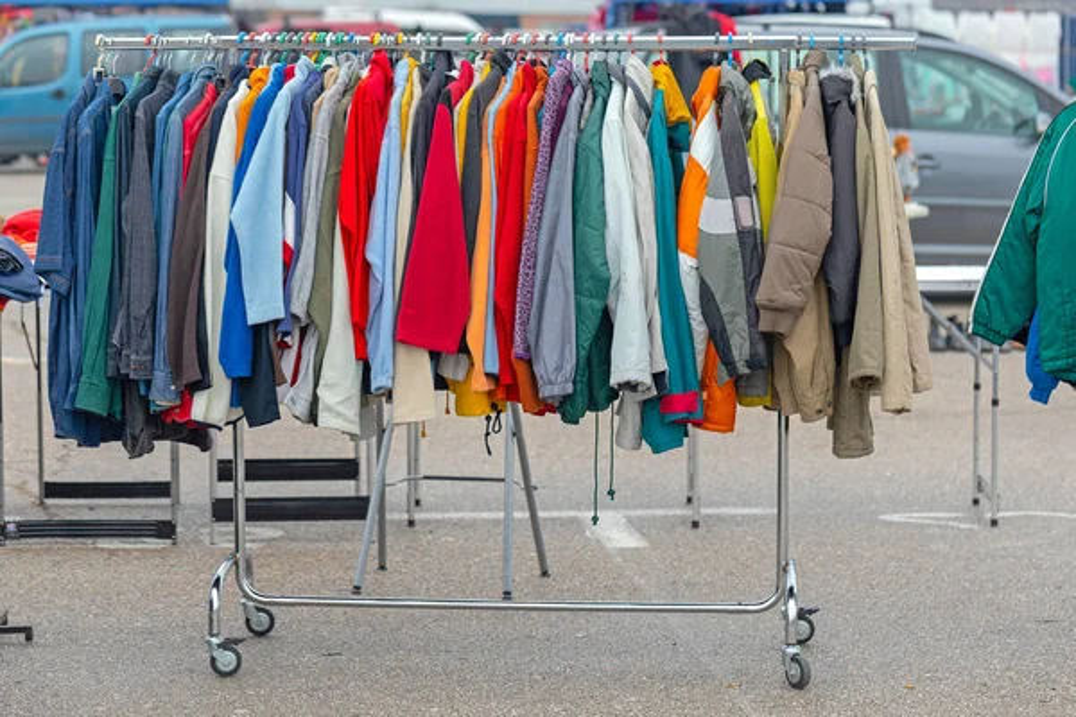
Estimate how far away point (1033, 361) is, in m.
5.69
